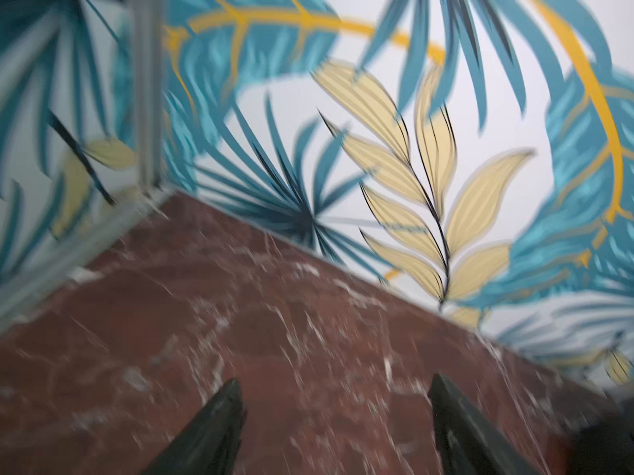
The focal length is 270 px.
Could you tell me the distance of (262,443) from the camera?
31.5cm

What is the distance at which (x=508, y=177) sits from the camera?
416 millimetres

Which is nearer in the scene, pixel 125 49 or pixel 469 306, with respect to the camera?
pixel 125 49

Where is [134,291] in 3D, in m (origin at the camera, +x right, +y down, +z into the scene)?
(-0.242, 0.068, 0.374)

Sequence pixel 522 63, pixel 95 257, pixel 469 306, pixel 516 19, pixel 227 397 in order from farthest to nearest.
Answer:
1. pixel 469 306
2. pixel 95 257
3. pixel 522 63
4. pixel 516 19
5. pixel 227 397

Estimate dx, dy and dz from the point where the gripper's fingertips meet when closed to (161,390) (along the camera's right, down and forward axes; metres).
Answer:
(-0.182, 0.112, 0.219)

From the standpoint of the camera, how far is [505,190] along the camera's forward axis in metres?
0.428

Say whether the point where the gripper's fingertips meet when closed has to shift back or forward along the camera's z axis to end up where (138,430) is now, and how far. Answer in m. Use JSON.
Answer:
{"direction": "forward", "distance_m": 0.192}

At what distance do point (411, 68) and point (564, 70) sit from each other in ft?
0.651

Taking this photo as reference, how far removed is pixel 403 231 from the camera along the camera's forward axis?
1.673 ft

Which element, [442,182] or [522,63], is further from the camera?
[442,182]

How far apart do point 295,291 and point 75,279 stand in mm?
293

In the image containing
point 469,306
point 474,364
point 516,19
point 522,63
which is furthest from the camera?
point 469,306

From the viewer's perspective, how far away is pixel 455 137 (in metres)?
0.400

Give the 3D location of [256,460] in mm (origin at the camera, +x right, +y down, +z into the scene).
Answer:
(-66, 234, 302)

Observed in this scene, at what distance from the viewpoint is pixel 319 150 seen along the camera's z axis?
45.2 cm

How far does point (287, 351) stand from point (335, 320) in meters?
0.103

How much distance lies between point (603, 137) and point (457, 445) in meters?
0.512

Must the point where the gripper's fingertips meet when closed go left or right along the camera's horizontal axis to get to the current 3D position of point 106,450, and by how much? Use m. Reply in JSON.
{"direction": "left", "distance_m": 0.207}

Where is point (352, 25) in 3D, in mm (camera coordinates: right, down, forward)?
(48, -265, 351)

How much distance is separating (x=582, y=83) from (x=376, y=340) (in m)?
0.462

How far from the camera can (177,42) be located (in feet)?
1.328

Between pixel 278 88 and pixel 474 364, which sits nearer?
pixel 278 88

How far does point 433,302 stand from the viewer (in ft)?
1.931

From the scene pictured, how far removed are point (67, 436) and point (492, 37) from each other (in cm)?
62.4

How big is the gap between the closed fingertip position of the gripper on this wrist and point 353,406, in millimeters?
336

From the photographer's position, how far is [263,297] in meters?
0.439
